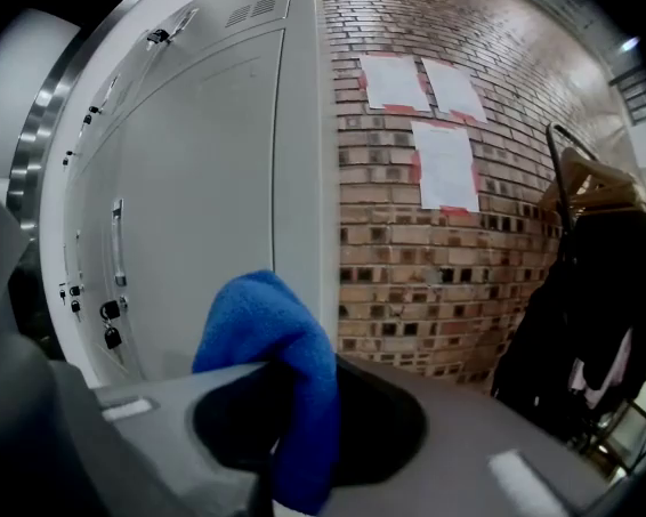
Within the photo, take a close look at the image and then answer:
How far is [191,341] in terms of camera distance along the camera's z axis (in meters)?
0.123

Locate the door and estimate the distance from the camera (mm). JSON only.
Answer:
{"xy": [220, 195], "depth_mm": 107}

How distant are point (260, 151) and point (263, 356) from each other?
4.89 inches

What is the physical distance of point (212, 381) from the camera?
4.9 centimetres

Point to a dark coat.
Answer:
(586, 310)

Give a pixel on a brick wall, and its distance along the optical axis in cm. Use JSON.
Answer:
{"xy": [449, 206], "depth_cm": 46.4}

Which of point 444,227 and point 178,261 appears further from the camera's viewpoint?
point 444,227

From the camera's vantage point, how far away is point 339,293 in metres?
0.528

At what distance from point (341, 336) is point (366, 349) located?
101 millimetres

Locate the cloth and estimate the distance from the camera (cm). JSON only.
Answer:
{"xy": [309, 387], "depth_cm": 7.3}

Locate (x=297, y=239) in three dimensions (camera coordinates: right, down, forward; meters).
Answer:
(-0.015, -0.012, 0.102)

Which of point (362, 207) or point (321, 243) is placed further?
point (362, 207)

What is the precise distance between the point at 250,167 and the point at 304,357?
4.69 inches

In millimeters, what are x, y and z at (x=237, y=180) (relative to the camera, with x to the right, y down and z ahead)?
(-57, -53, 104)

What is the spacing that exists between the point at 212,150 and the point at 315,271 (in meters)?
0.120

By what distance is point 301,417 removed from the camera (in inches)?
2.82

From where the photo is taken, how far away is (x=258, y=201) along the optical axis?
4.08 inches

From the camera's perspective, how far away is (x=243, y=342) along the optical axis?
0.078 meters

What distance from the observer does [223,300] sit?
0.296 feet

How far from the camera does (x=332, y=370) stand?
7.8 cm
